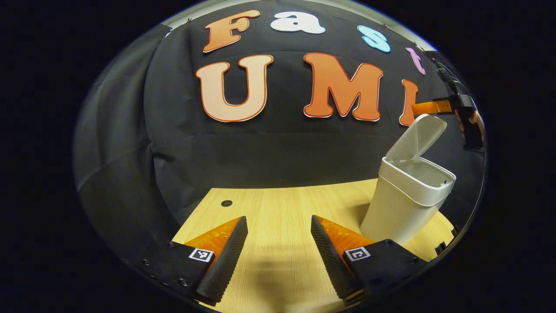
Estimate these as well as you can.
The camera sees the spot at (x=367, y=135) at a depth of 57.4 centimeters.
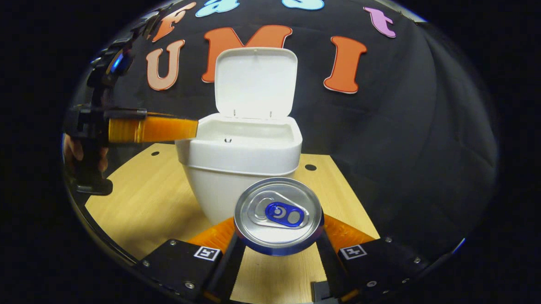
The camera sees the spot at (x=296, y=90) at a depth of 49.5 centimeters.
